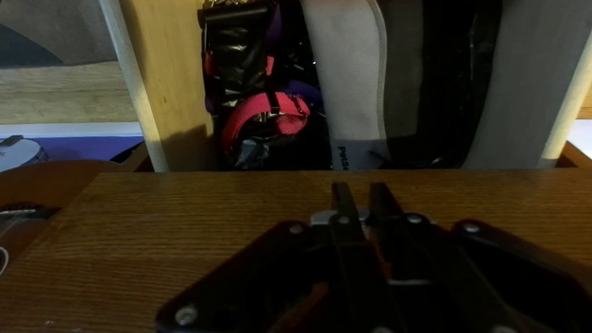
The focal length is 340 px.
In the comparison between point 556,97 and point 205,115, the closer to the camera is point 556,97.
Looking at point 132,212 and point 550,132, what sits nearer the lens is point 132,212.
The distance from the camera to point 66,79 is 53 inches.
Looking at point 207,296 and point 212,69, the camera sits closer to point 207,296.
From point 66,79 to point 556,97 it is 63 inches.
